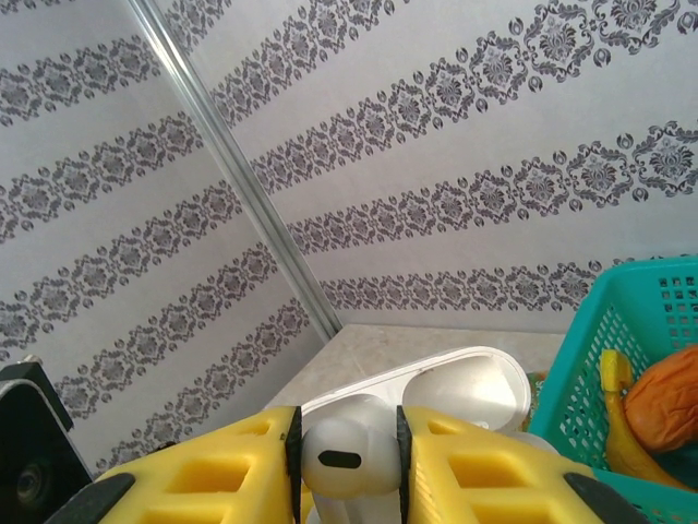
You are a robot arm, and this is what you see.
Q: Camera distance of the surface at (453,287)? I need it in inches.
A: Roughly 25.3 inches
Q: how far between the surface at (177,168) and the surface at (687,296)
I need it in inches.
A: Roughly 28.9 inches
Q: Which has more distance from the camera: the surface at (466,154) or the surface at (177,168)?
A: The surface at (177,168)
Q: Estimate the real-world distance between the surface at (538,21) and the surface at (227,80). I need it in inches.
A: Roughly 19.7 inches
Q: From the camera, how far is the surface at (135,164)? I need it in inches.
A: Roughly 27.5 inches
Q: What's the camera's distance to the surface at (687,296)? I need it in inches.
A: Roughly 16.1 inches
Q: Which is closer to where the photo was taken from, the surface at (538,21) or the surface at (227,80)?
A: The surface at (538,21)
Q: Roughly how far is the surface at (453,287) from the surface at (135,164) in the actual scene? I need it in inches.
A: Roughly 21.5 inches
